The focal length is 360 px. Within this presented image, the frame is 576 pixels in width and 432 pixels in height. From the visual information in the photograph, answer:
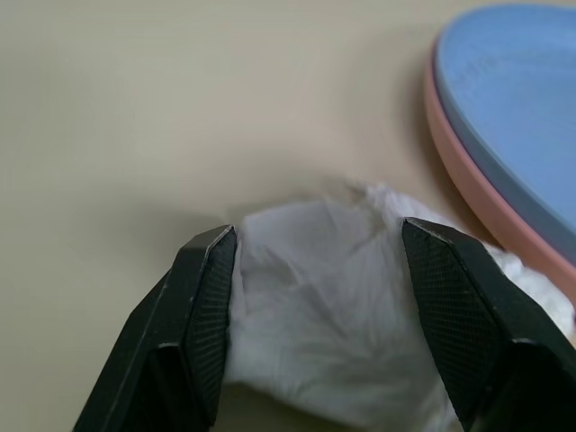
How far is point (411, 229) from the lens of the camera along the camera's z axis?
3.59 inches

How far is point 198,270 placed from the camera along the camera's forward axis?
0.07m

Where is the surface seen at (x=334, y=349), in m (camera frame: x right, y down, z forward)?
(0.011, 0.031, 0.082)

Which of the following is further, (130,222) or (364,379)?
(130,222)

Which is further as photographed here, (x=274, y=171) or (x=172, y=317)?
(x=274, y=171)

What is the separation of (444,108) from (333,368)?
10.4 cm

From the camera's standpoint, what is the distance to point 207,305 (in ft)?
0.23

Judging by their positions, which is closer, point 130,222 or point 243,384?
point 243,384

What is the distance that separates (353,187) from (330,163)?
0.01 meters

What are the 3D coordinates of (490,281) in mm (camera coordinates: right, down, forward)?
(37, 12, 64)

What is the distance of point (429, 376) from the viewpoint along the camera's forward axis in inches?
3.16

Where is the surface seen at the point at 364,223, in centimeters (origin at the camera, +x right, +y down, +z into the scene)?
(2.3, 0.2, 10.4)

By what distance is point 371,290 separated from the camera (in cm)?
8.9

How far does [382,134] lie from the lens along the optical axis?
0.15 meters

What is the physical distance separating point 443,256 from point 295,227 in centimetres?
4.2

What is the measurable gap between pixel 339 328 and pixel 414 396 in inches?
0.84

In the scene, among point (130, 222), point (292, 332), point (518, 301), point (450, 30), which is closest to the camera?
point (518, 301)

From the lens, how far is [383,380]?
0.08m

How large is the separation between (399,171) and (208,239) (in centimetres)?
8.7

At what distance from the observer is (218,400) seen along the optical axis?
70 millimetres

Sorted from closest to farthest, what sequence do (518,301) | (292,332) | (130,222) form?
(518,301) → (292,332) → (130,222)

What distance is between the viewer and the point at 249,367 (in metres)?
0.08

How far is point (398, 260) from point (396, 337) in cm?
2.1
